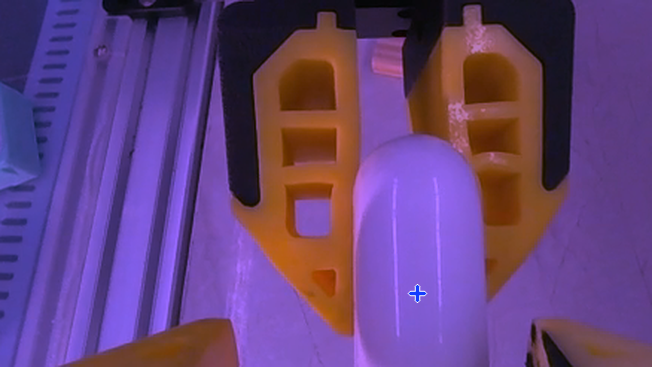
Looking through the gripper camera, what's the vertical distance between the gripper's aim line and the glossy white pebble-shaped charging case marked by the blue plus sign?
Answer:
up 0.9 centimeters
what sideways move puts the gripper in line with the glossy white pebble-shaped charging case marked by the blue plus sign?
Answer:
right 0.6 centimeters
